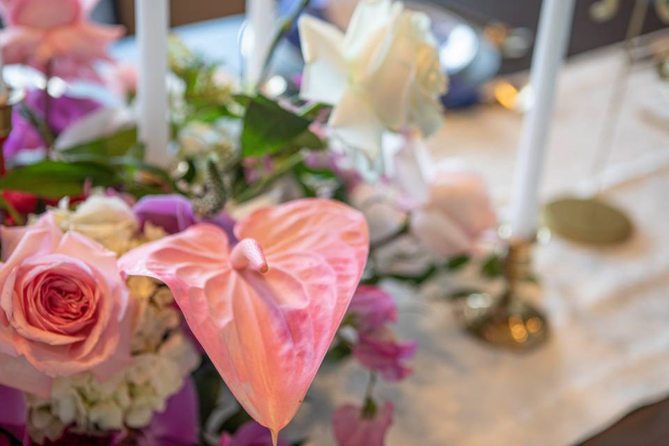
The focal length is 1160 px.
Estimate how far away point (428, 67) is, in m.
0.613
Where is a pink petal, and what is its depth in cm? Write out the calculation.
Pixel: (270, 302)
Opposite edges: (215, 363), (334, 202)
Span in the image = √((334 − 215)² + (363 − 202)²) = 200 px
Physical span ≈ 9.3 cm
Distance = focal length × physical span / span in the image = 1160 × 9.3 / 200 = 53.9 cm
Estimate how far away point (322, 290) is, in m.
0.538
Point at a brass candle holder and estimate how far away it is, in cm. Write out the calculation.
Pixel: (507, 307)
Opposite edges: (500, 346), (520, 240)
Span in the image = √((520 − 500)² + (346 − 240)²) = 108 px
Physical span ≈ 7.5 cm
Distance = focal length × physical span / span in the image = 1160 × 7.5 / 108 = 80.6 cm
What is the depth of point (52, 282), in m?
0.554
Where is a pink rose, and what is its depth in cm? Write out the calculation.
Pixel: (443, 200)
Opposite edges: (407, 134), (474, 250)
Span in the image = √((474 − 407)² + (250 − 134)²) = 134 px
Physical span ≈ 8.6 cm
Distance = focal length × physical span / span in the image = 1160 × 8.6 / 134 = 74.4 cm
